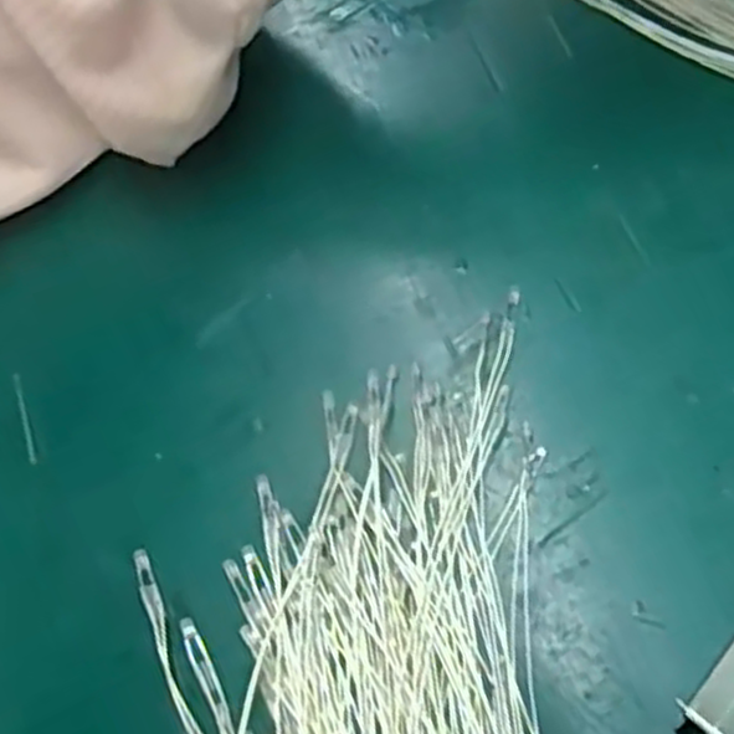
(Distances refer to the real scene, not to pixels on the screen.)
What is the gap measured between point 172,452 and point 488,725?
11.4cm

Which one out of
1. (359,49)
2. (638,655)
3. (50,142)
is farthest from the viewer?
(359,49)

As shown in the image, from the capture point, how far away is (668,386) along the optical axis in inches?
9.70

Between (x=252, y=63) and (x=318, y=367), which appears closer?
(x=318, y=367)

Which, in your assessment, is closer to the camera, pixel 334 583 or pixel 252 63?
pixel 334 583

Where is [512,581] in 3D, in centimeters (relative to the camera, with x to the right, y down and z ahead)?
(3.9, 5.7, 23.3)

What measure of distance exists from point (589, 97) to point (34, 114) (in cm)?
16.8

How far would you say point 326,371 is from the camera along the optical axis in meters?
0.263

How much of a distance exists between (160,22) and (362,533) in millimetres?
140

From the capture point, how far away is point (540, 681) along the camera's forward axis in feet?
0.733

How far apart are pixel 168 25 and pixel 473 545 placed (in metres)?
0.156

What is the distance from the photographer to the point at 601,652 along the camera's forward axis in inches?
8.80

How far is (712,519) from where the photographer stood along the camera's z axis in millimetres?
230

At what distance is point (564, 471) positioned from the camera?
0.794 feet

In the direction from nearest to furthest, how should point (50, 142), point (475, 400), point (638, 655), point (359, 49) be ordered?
point (638, 655), point (475, 400), point (50, 142), point (359, 49)

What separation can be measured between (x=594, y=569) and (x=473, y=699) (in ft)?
0.149

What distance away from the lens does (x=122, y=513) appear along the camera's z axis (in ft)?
0.845

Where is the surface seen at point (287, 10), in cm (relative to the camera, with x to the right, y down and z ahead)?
(-2.6, -12.3, 31.5)

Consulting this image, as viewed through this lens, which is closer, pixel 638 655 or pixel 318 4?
pixel 638 655

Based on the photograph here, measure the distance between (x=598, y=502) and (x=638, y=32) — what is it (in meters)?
0.161

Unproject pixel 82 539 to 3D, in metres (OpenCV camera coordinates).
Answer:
(-0.074, 0.046, 0.255)

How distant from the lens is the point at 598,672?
222 millimetres

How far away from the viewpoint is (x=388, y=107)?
0.974 feet
